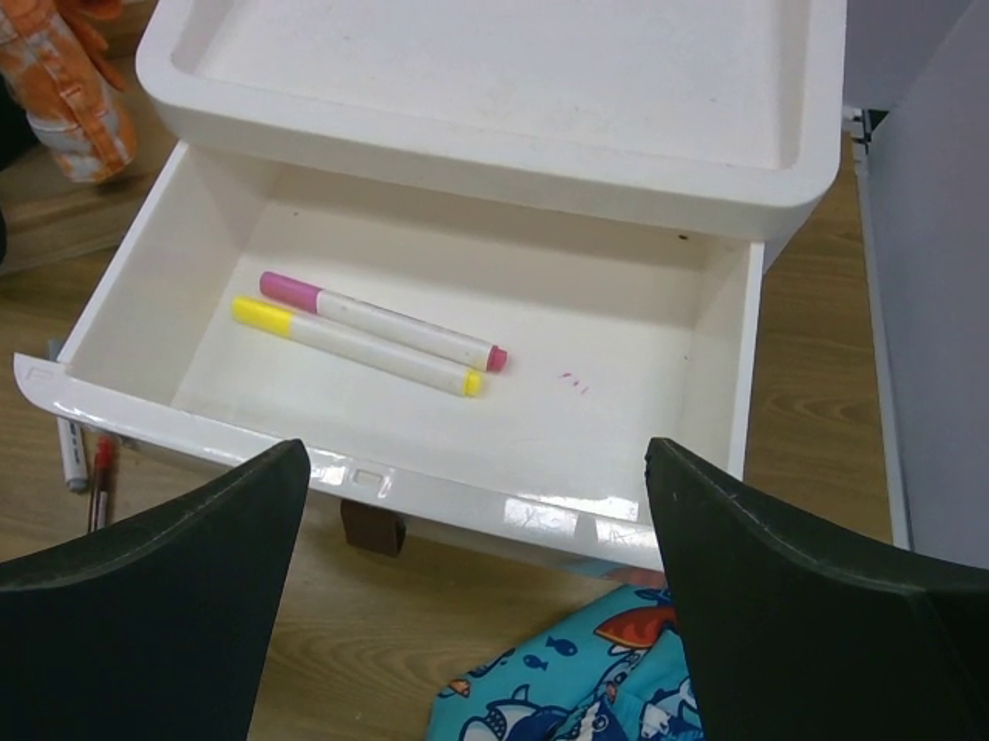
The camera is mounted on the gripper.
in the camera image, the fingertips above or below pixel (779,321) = below
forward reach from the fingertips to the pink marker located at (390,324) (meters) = 0.117
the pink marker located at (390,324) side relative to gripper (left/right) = left
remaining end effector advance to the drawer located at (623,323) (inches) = 4.9
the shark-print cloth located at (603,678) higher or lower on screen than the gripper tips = lower
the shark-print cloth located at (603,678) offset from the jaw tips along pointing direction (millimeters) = 10
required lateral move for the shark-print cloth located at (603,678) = right
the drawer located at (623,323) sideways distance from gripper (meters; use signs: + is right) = 0.067
